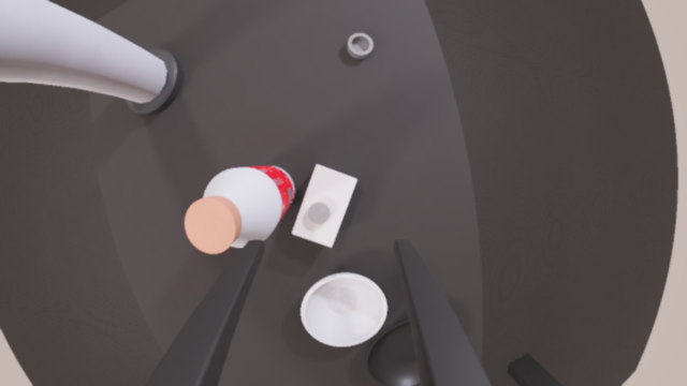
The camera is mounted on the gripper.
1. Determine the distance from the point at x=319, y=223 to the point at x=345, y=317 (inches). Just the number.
5.9
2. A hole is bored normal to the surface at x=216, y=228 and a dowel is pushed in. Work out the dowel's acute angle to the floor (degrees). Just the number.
90
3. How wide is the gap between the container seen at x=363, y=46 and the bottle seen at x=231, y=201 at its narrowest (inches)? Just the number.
6.4
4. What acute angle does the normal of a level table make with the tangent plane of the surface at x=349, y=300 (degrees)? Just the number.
90
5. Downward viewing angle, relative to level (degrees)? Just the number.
82
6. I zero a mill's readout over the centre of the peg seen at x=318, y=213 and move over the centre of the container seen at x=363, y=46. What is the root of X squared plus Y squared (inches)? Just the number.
7.9
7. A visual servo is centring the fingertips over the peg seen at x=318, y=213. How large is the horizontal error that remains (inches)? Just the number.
0.4
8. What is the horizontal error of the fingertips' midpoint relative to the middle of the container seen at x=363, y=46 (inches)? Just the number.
7.5
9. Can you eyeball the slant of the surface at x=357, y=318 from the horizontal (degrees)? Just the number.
37
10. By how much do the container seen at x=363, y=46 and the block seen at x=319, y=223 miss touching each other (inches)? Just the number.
5.5
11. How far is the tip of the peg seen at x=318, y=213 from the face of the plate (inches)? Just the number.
0.3
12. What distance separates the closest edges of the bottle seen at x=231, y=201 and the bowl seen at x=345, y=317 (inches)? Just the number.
3.4
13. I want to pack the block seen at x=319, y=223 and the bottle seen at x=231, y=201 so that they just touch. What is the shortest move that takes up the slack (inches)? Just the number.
0.5
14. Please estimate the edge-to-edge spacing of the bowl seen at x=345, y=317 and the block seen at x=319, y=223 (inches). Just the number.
1.4
